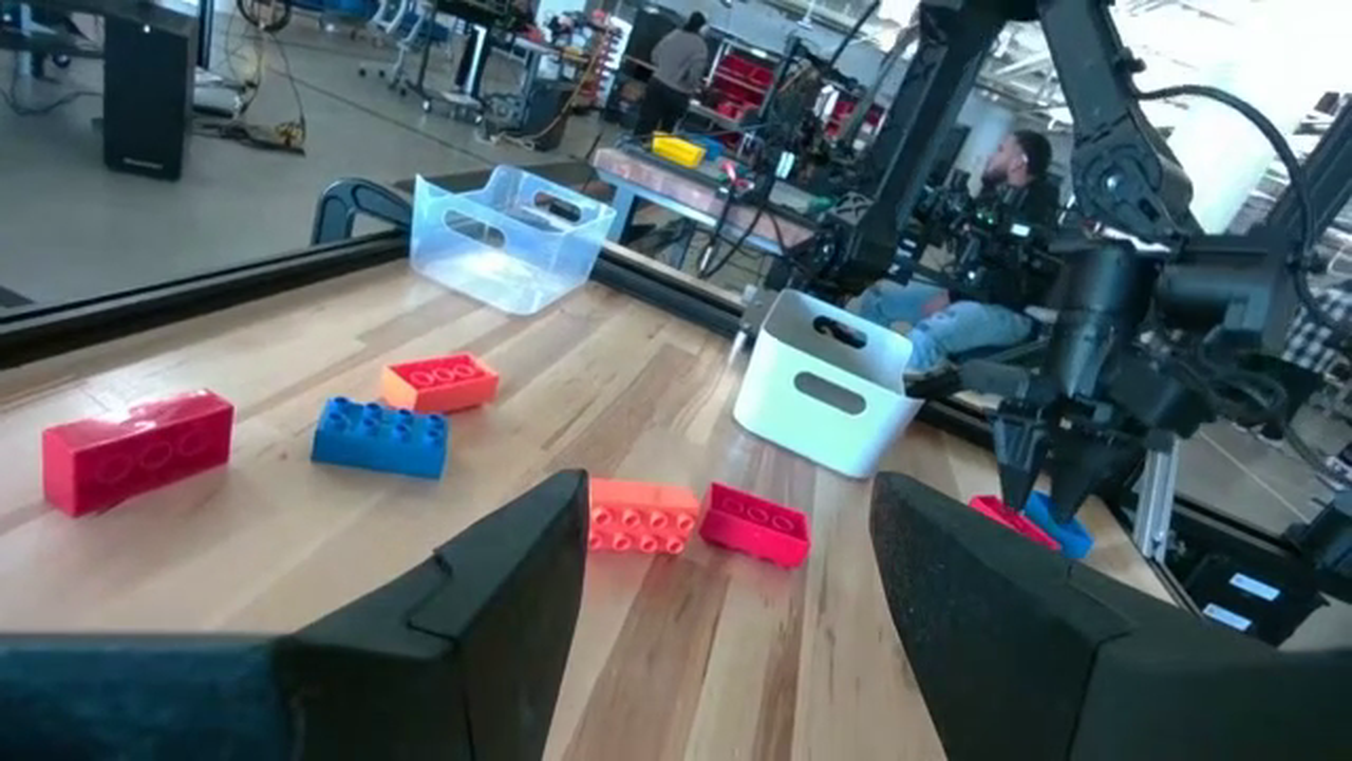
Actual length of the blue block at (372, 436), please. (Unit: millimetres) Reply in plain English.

The estimated length of the blue block at (372, 436) is 63 mm.

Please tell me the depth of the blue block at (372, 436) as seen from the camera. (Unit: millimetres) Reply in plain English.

The distance between the lens and the blue block at (372, 436) is 346 mm.

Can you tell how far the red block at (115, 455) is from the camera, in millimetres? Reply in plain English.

The estimated depth of the red block at (115, 455) from the camera is 269 mm.

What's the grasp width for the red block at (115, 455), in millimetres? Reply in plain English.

The width of the red block at (115, 455) is 36 mm.

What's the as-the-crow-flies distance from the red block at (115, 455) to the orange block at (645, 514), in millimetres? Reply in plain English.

The red block at (115, 455) and the orange block at (645, 514) are 230 mm apart.

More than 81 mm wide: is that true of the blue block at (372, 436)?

No.

